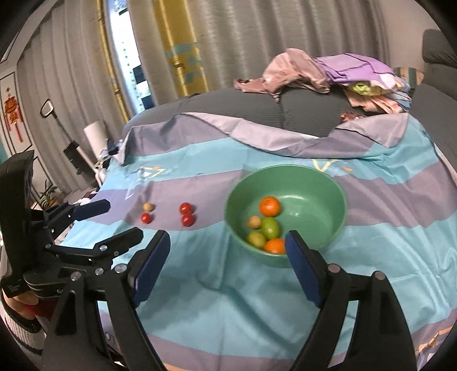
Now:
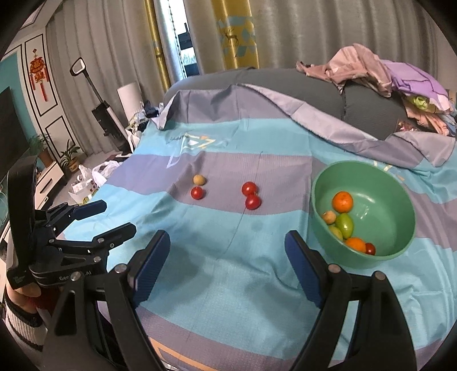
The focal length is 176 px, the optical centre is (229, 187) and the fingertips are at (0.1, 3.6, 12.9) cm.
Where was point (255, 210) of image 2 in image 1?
[190, 226]
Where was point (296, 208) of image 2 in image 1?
[221, 219]
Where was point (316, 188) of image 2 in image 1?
[231, 198]
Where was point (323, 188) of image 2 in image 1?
[249, 197]
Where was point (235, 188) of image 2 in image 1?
[176, 210]
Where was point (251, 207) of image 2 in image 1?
[187, 224]
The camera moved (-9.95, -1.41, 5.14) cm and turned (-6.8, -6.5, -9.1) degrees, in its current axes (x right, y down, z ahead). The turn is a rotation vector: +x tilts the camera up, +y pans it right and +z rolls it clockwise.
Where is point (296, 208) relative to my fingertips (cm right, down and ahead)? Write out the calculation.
In image 1: (221, 219)
Lens distortion: too large to triangulate
Estimated depth ≈ 28.7 cm
Right of the camera ≈ 11.6 cm
Down from the camera ≈ 3.7 cm
Offset = (right, down, depth) − fingertips = (11.6, 3.7, 28.7) − (0.1, 3.6, 12.9) = (11.5, 0.1, 15.8) cm
Between the fingers? no
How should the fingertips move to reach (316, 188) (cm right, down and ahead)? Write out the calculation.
In image 1: (231, 198)
Lens distortion: too large to triangulate
Estimated depth ≈ 25.5 cm
Right of the camera ≈ 13.7 cm
Down from the camera ≈ 0.2 cm
Offset = (right, down, depth) − fingertips = (13.7, 0.2, 25.5) − (0.1, 3.6, 12.9) = (13.6, -3.4, 12.6) cm
Between the fingers? no
